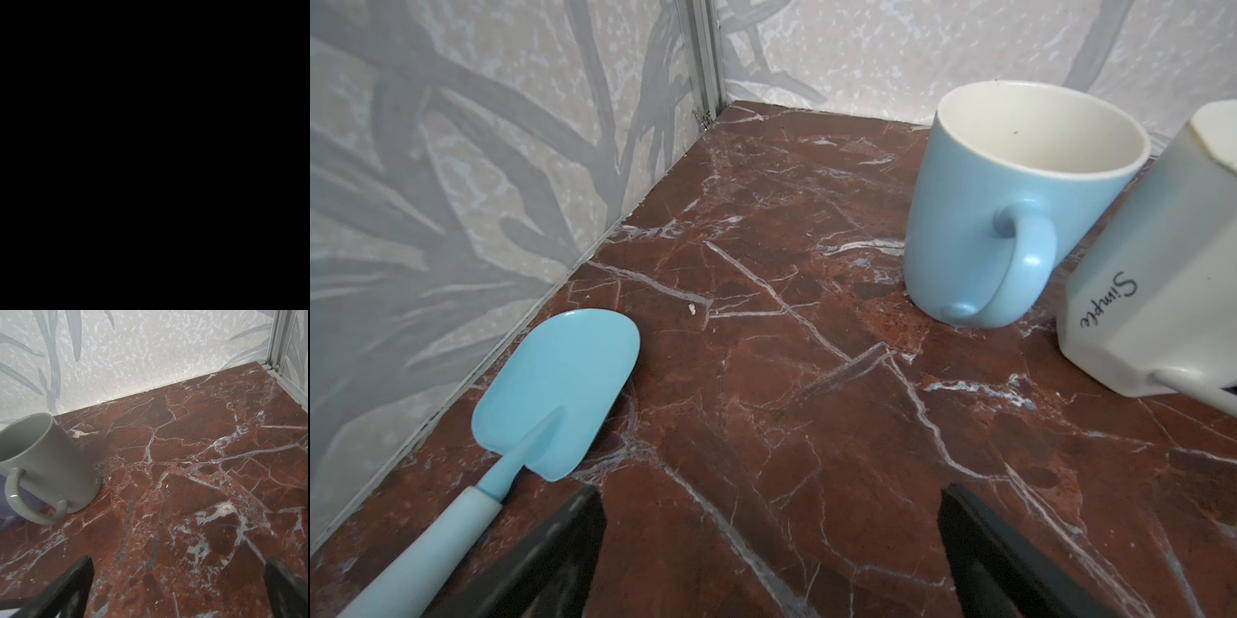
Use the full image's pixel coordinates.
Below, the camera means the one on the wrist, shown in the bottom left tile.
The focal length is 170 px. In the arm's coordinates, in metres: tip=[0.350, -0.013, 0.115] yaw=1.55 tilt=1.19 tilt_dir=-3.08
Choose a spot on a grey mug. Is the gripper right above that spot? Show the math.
Grey mug: at (48, 459)
Spot straight below the gripper: (197, 592)
Error right in the picture ~ -0.147 m
Error up in the picture ~ 0.111 m
Picture right, in the arm's axes = (cos(yaw), sin(yaw)) = (cos(1.55), sin(1.55)) = (0.021, 1.000)
Picture up, in the arm's axes = (-sin(yaw), cos(yaw)) = (-1.000, 0.021)
Move = error right * picture right + error up * picture up = -0.147 * (0.021, 1.000) + 0.111 * (-1.000, 0.021) = (-0.114, -0.145) m
New position = tip + move = (0.350, -0.013) + (-0.114, -0.145) = (0.236, -0.158) m
Distance to move = sqrt((-0.114)**2 + (-0.145)**2) = 0.184 m
Lined up (within 0.02 m)? 0.184 >= 0.02, so no
